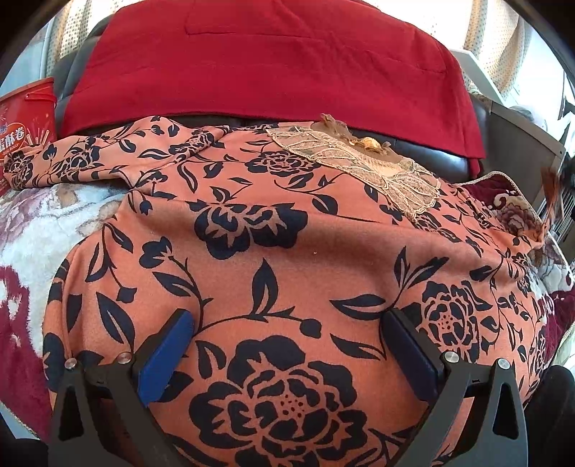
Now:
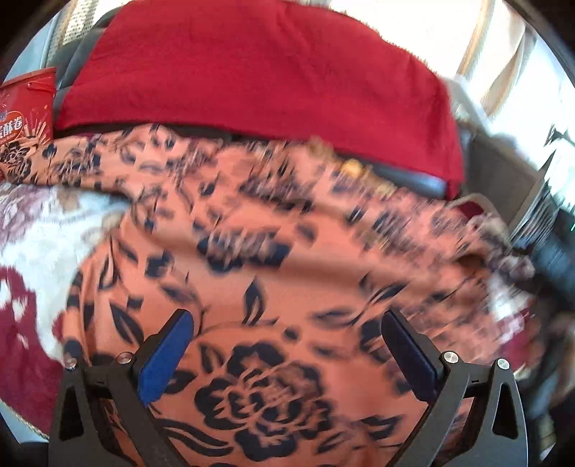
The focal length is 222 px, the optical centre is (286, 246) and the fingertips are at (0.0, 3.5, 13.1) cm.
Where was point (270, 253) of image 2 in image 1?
[280, 231]
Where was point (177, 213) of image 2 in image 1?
[177, 196]
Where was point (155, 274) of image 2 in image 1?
[151, 264]
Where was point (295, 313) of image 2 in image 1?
[313, 302]
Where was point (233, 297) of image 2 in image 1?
[238, 285]
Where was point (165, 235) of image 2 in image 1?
[161, 216]
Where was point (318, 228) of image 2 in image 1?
[337, 202]
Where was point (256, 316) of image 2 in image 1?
[266, 307]
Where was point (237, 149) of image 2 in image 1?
[245, 131]
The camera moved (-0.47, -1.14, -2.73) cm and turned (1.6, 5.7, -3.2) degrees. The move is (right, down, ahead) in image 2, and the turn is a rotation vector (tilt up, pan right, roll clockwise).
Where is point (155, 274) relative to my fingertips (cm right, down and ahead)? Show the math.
In image 1: (151, 264)
Lens distortion: noticeable, but triangulation still works here
With the camera's turn undone = (151, 264) rotated by (-1.6, -5.7, 3.2) degrees = (117, 263)
Disparity in x = 117 - 155 = -38 px
Pixels from centre = 117 - 286 = -169 px
Depth = (focal length × move right - pixels from centre × move ahead) / disparity = (222 × (-0.47) - (-169) × (-2.73)) / (-38) = (-104.34 - 461.37) / (-38) = -565.71 / (-38) = 14.9 cm
Right of the camera ≈ -10.1 cm
Down from the camera ≈ 2.2 cm
From the fingertips = (right, down, depth) - fingertips = (-10.1, 2.2, 14.9) - (0.0, 3.5, 13.1) = (-10.1, -1.3, 1.8) cm
Between the fingers? no
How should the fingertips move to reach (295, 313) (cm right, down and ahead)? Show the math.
In image 1: (313, 302)
Lens distortion: small
With the camera's turn undone = (313, 302) rotated by (-1.6, -5.7, 3.2) degrees = (288, 309)
Disparity in x = 288 - 295 = -7 px, too small to triangulate
Estimated depth ≈ 14.3 cm
Right of the camera = (x - centre x) × depth / focal length = (295 - 286) × 14.3 / 222 = 0.6 cm
Down from the camera = (y - centre y) × depth / focal length = (313 - 246) × 14.3 / 222 = 4.3 cm
From the fingertips = (right, down, depth) - fingertips = (0.6, 4.3, 14.3) - (0.0, 3.5, 13.1) = (0.6, 0.8, 1.2) cm
Between the fingers? maybe
